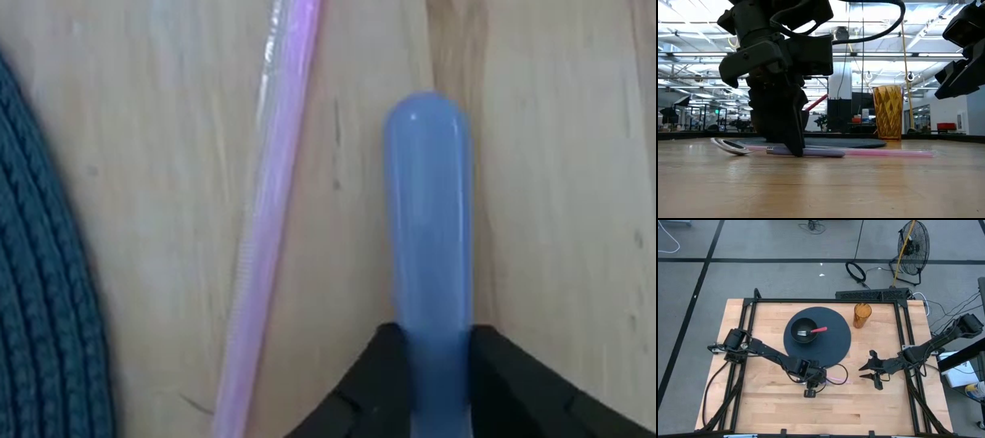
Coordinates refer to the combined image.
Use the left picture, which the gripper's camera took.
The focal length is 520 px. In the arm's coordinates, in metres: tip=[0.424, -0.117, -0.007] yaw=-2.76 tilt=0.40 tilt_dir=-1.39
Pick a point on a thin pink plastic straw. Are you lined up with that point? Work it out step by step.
Thin pink plastic straw: pixel (268, 215)
Where the gripper would land: (433, 344)
Gap right in the picture ≈ -0.033 m
Gap up in the picture ≈ 0.026 m
Picture right, in the arm's axes = (cos(yaw), sin(yaw)) = (cos(-2.76), sin(-2.76)) = (-0.928, -0.372)
Picture up, in the arm's axes = (-sin(yaw), cos(yaw)) = (0.372, -0.928)
Move = gap right · picture right + gap up · picture up = -0.033 · (-0.928, -0.372) + 0.026 · (0.372, -0.928) = (0.040, -0.012) m
Goal = tip + move = (0.424, -0.117) + (0.040, -0.012) = (0.464, -0.129) m
Distance to move = √(0.040² + (-0.012)²) = 0.042 m
Lined up (within 0.02 m)? 0.042 ≥ 0.02, so no
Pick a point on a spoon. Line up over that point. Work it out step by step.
Spoon: pixel (428, 215)
Where the gripper would land: (433, 344)
Gap right in the picture ≈ -0.004 m
Gap up in the picture ≈ 0.024 m
Picture right, in the arm's axes = (cos(yaw), sin(yaw)) = (cos(-2.76), sin(-2.76)) = (-0.928, -0.372)
Picture up, in the arm's axes = (-sin(yaw), cos(yaw)) = (0.372, -0.928)
Move = gap right · picture right + gap up · picture up = -0.004 · (-0.928, -0.372) + 0.024 · (0.372, -0.928) = (0.013, -0.021) m
Goal = tip + move = (0.424, -0.117) + (0.013, -0.021) = (0.437, -0.138) m
Distance to move = √(0.013² + (-0.021)²) = 0.025 m
Lined up already (within 0.02 m)? 0.025 ≥ 0.02, so no
